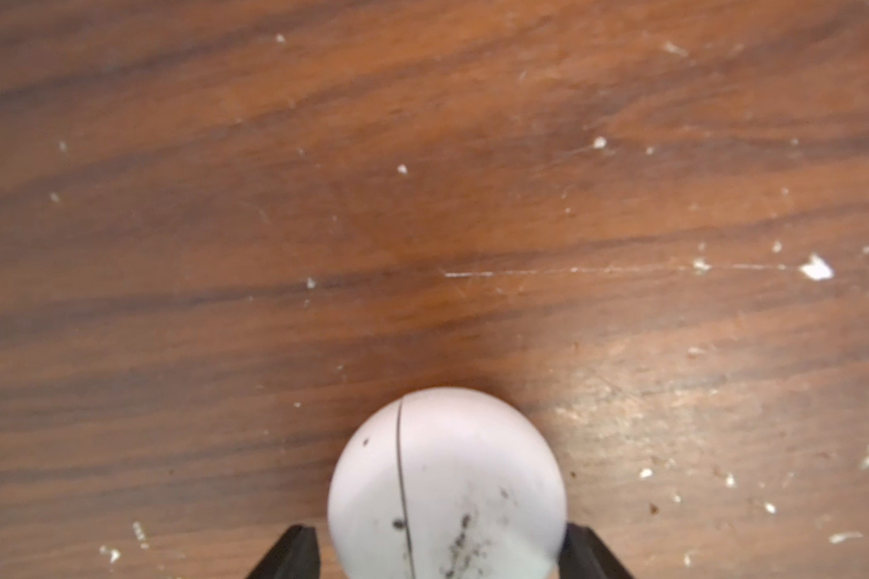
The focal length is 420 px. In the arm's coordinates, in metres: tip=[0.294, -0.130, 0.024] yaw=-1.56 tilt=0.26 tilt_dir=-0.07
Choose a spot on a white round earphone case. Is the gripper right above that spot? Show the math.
White round earphone case: pixel (448, 507)
Spot straight below the gripper: (433, 529)
Error right in the picture ≈ 0.003 m
Error up in the picture ≈ 0.016 m
Picture right, in the arm's axes = (cos(yaw), sin(yaw)) = (cos(-1.56), sin(-1.56)) = (0.011, -1.000)
Picture up, in the arm's axes = (-sin(yaw), cos(yaw)) = (1.000, 0.011)
Move = error right · picture right + error up · picture up = 0.003 · (0.011, -1.000) + 0.016 · (1.000, 0.011) = (0.016, -0.003) m
Goal = tip + move = (0.294, -0.130) + (0.016, -0.003) = (0.310, -0.133) m
Length of the move = √(0.016² + (-0.003)²) = 0.016 m
Lined up (within 0.02 m)? 0.016 < 0.02, so yes
